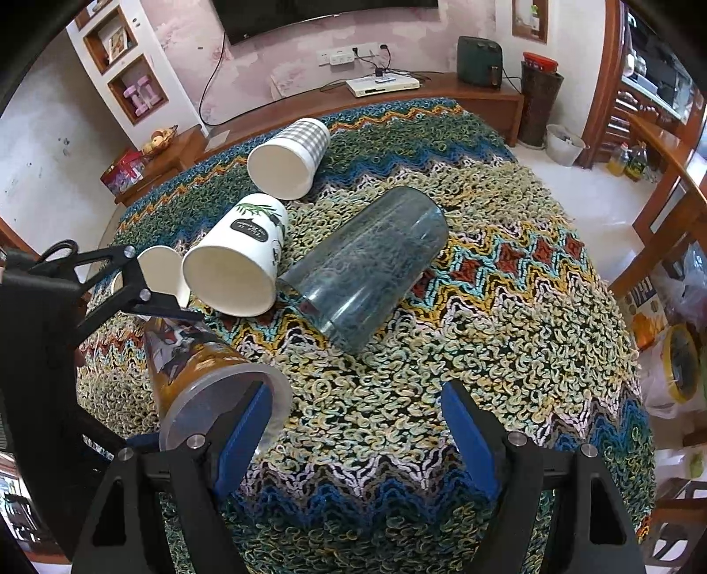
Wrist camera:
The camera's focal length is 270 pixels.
1. Give a pixel on a small paper cup, and its distance along the optical axis in cm.
(161, 269), 20.4 cm
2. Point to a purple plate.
I don't see the purple plate anywhere in the frame.
